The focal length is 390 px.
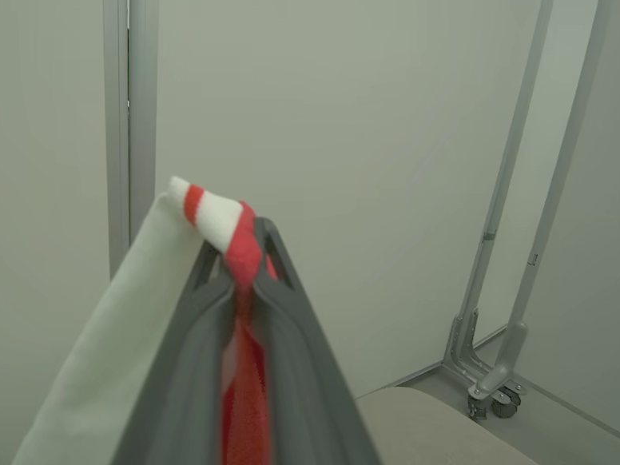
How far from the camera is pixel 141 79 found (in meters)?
0.489

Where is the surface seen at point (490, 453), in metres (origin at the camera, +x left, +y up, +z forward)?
(-0.264, -0.326, 0.634)

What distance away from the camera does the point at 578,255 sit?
38.33 inches

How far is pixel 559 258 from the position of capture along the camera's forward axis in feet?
3.309

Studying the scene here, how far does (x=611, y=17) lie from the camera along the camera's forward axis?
861 millimetres

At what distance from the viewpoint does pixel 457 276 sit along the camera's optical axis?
3.744ft

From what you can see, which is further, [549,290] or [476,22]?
[549,290]

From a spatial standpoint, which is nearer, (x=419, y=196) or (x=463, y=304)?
(x=419, y=196)

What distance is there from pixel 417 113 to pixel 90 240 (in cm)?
68.0

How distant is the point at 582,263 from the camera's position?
3.187 ft

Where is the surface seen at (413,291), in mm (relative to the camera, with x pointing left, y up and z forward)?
(-254, -144, 1035)

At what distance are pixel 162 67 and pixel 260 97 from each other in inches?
6.49

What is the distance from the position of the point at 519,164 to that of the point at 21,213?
114.9 cm

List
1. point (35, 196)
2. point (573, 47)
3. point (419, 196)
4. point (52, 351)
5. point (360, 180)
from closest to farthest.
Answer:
point (35, 196) → point (52, 351) → point (360, 180) → point (419, 196) → point (573, 47)

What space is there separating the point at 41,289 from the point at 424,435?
1.985 feet

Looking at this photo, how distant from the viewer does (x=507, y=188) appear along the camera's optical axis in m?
1.121

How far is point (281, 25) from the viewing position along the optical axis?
0.590 metres

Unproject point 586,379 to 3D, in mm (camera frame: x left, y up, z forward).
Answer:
(-635, -337, 1003)

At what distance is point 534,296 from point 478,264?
0.153 meters

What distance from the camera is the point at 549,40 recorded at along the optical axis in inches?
40.20

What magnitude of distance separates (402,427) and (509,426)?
70.0cm

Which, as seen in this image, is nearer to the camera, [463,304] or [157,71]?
[157,71]

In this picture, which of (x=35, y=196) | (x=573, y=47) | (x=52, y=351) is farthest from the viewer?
(x=573, y=47)
